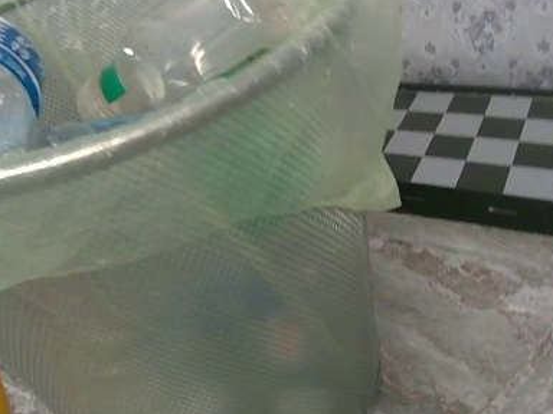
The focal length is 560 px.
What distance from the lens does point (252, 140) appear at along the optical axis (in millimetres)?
185

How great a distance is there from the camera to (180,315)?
22.1 cm

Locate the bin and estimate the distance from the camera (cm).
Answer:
[176,308], 21.7 cm

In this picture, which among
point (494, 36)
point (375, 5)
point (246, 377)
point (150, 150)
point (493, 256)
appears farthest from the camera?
point (494, 36)

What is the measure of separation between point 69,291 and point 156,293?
30 mm

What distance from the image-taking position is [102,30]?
1.225 feet

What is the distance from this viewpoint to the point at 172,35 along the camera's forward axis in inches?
12.13

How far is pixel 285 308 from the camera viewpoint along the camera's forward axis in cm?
24.4

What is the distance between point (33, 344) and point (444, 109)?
0.474 m

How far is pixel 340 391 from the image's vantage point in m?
0.326

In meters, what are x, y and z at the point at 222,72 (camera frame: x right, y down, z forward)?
(-0.030, -0.075, 0.310)

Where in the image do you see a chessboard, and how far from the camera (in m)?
(491, 158), 0.509 m

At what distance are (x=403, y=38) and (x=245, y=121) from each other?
49.8 centimetres

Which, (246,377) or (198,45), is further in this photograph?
(198,45)

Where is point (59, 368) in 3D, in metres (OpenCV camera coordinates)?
(-0.097, 0.072, 0.254)

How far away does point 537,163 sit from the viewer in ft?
1.609

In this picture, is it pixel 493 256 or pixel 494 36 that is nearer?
pixel 493 256

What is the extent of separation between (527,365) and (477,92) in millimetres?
315

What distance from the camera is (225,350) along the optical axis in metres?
0.241
